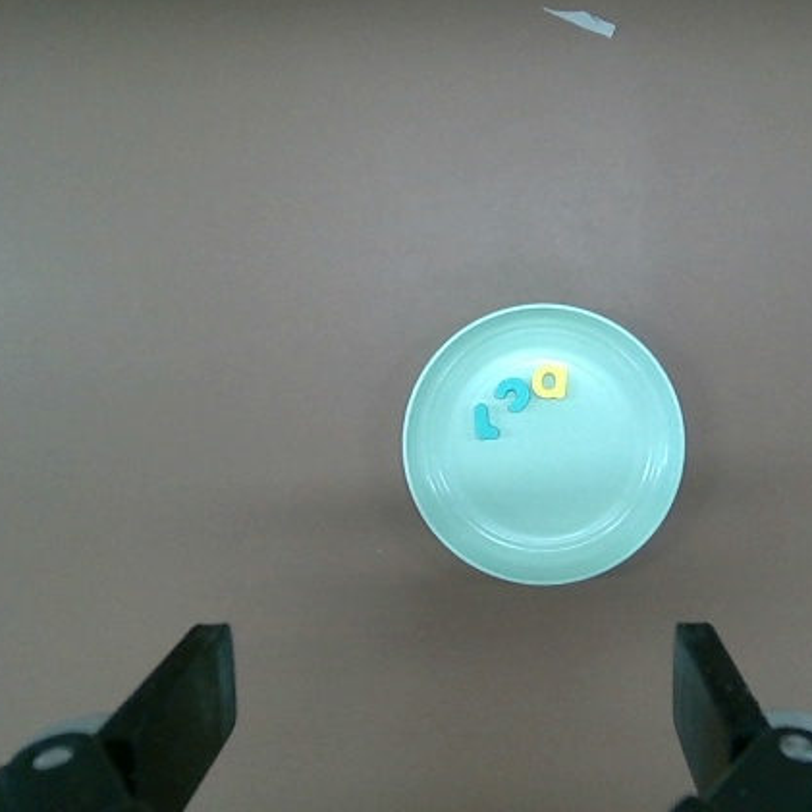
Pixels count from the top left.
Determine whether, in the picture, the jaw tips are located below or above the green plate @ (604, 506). below
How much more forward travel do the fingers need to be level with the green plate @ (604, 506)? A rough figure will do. 37 cm
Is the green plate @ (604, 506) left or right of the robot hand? right
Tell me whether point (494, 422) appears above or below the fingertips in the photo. above
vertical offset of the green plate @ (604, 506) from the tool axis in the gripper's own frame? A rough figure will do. down: 8 cm
